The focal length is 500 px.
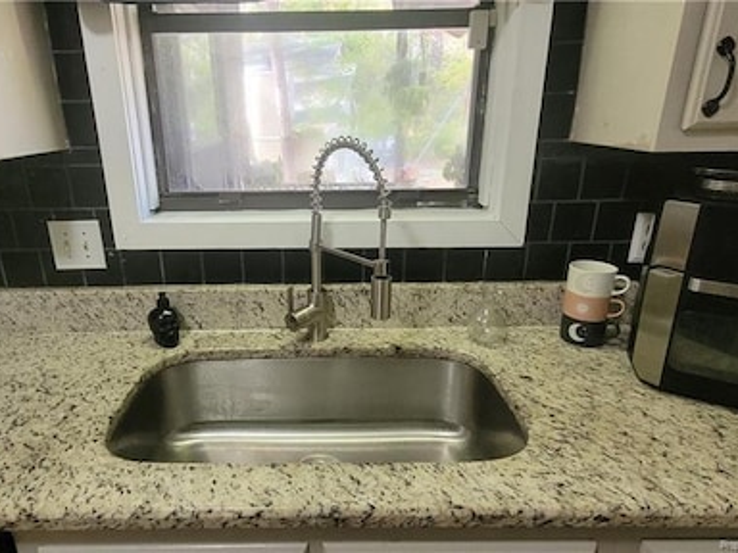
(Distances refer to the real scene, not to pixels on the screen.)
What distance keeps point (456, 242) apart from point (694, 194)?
441 mm

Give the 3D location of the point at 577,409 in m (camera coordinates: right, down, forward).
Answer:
(0.36, 0.24, 0.93)

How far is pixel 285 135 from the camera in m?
1.16

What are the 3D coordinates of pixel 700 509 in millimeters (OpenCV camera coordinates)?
(437, 313, 727)

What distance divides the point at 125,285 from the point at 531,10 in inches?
41.9

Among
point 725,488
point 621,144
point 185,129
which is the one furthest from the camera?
point 185,129

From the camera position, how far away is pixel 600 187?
3.88ft

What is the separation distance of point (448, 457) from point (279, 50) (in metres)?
0.99

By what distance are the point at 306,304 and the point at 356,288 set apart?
0.12 meters

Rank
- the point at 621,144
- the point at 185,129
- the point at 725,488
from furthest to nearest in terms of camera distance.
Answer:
the point at 185,129, the point at 621,144, the point at 725,488

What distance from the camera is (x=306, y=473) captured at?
733 millimetres

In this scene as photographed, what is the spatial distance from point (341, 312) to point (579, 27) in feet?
2.54

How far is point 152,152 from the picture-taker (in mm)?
1124

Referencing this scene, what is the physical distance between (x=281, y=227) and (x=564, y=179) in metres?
0.64

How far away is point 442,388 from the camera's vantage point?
118cm

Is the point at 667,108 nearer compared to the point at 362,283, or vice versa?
the point at 667,108

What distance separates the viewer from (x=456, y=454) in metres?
1.17

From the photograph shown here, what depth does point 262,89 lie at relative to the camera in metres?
1.12

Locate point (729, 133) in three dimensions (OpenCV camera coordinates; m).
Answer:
(0.57, -0.23, 0.88)

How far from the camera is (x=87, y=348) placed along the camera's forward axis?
1068 millimetres

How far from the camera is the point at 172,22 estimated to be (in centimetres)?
105

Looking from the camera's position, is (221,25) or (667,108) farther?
(221,25)
